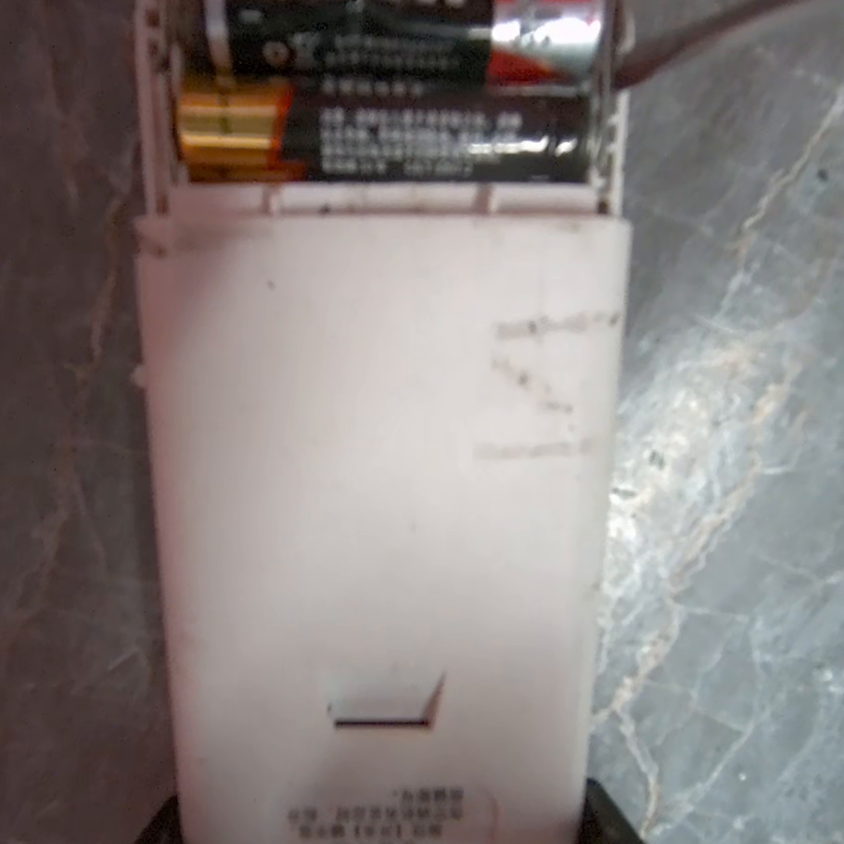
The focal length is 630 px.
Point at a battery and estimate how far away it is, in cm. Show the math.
Location: (334, 130)
Edge pixels: (177, 129), (591, 130)
Apparent span = sqrt((591 - 177)^2 + (130 - 129)^2) = 414 px
Real span: about 4.4 cm
Distance = focal length * real span / apparent span = 630 * 4.4 / 414 = 6.7 cm
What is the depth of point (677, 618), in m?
0.090
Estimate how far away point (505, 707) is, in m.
0.076
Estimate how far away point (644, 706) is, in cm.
9.3
